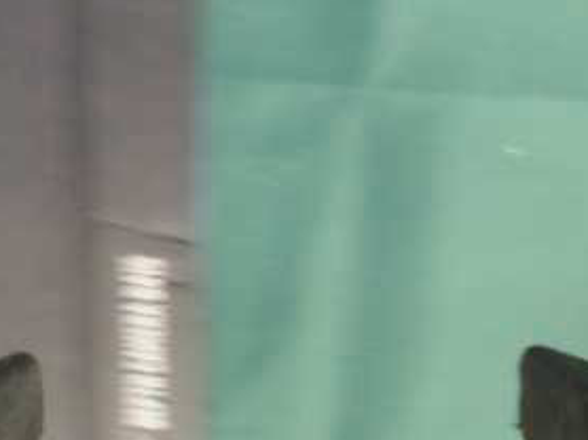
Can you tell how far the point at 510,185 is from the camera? 13.5 inches
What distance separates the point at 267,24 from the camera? 13.0 inches
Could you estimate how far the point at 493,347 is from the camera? 14.1 inches
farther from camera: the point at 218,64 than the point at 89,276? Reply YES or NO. YES
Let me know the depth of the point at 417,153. 13.4 inches
